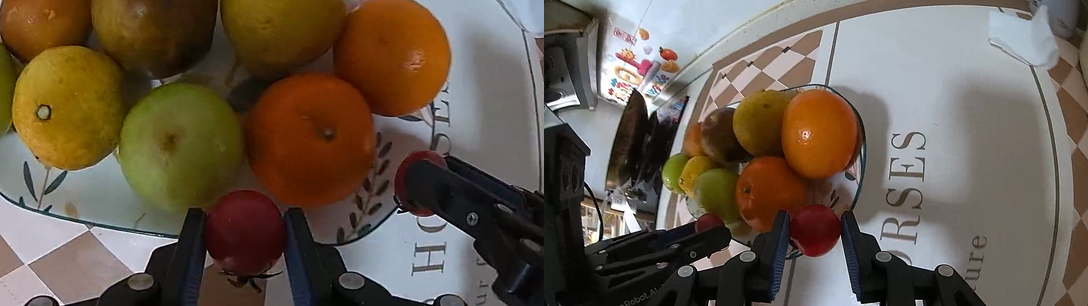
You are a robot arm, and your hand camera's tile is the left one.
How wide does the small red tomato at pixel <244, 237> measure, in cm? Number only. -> 3.0
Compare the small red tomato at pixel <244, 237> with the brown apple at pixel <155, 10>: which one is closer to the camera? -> small red tomato
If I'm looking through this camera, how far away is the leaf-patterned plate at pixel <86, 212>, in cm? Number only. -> 15.0
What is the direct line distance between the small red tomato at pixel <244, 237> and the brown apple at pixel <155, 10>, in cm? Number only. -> 9.9
